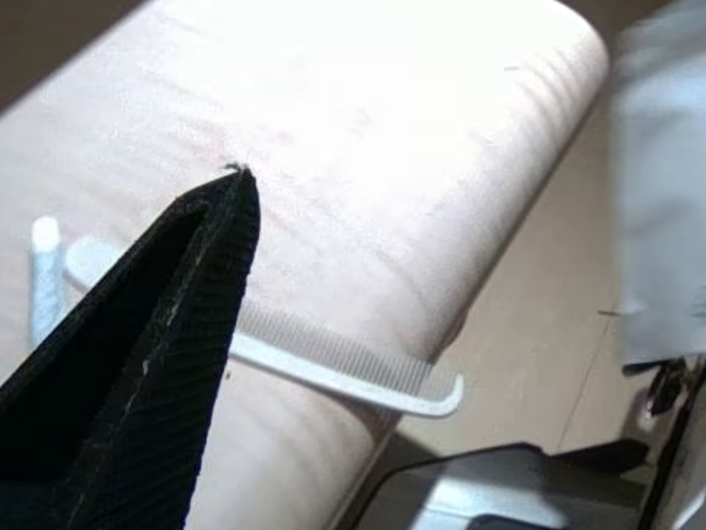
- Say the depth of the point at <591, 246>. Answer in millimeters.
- The depth is 1395 mm.
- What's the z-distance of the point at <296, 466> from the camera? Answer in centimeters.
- Estimated at 35.9 cm.
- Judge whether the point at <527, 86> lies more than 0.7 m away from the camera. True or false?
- false
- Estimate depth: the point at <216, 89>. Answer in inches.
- The camera is 17.6 in from the point at <216, 89>.
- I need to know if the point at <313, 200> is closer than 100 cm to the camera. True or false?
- true
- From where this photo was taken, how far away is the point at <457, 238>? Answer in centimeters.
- The depth is 42.6 cm.
